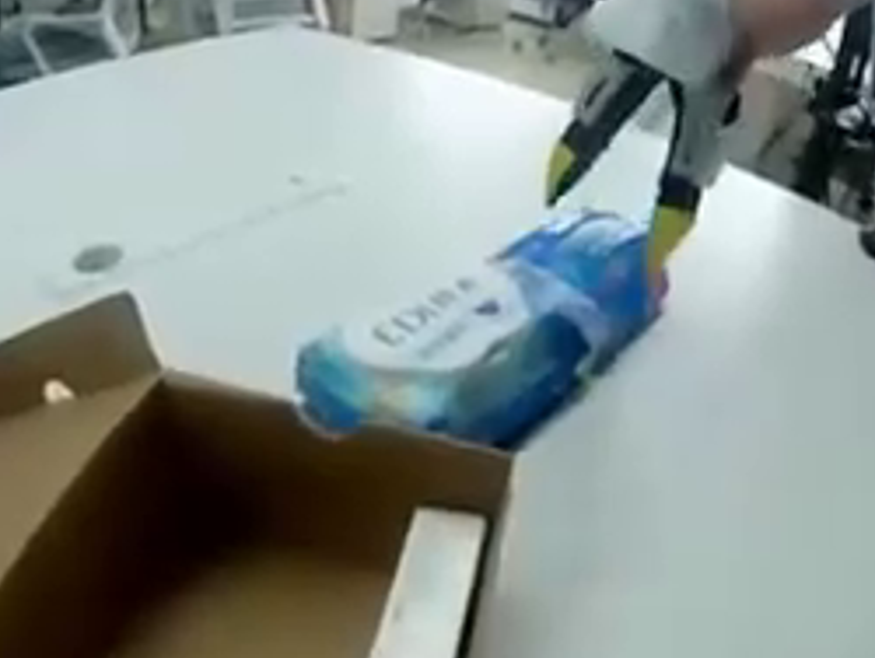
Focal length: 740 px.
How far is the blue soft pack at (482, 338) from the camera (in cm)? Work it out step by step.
Actual size ≈ 9.6 cm
Opposite edges: (451, 277), (529, 430)
Size in the image = √((529 - 451)² + (430 - 277)²) = 172 px
Distance = focal length · actual size / size in the image = 740 · 9.6 / 172 = 41.3 cm
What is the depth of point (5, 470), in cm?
28.9
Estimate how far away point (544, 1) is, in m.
4.370
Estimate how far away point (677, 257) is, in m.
0.629
